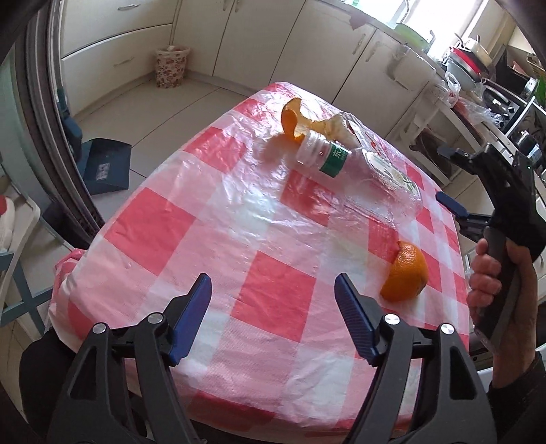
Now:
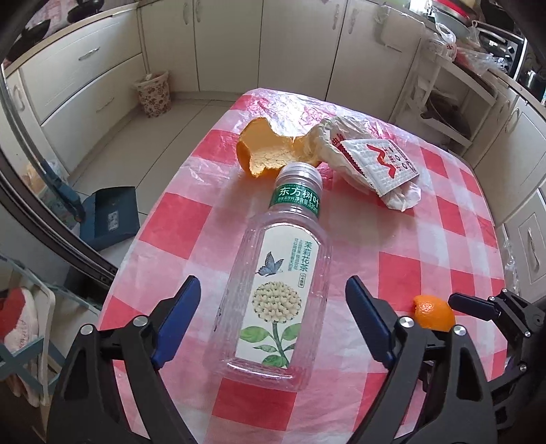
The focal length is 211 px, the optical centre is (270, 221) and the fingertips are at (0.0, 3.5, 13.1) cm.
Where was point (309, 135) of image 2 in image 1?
[331, 119]
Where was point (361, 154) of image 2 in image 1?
[367, 144]
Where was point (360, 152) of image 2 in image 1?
[367, 143]
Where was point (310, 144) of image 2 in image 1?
[331, 126]
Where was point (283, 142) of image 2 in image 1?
[306, 122]
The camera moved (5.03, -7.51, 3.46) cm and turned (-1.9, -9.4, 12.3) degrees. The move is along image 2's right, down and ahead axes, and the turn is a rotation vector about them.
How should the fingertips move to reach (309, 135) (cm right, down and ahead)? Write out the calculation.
In image 1: (331, 119)
Lens distortion: too large to triangulate
Depth by eye ≈ 18.8 cm
Right of the camera ≈ 3.7 cm
Down from the camera ≈ -8.3 cm
Offset = (right, down, depth) - fingertips = (3.7, -8.3, 18.8) - (0.0, 3.5, 13.1) = (3.7, -11.8, 5.7) cm
If I closed now, would that point be between the fingertips? no
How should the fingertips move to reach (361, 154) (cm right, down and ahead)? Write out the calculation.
In image 1: (367, 144)
Lens distortion: too large to triangulate
Depth by eye ≈ 19.3 cm
Right of the camera ≈ 9.3 cm
Down from the camera ≈ -6.9 cm
Offset = (right, down, depth) - fingertips = (9.3, -6.9, 19.3) - (0.0, 3.5, 13.1) = (9.3, -10.4, 6.2) cm
If I closed now, would that point be between the fingertips? no
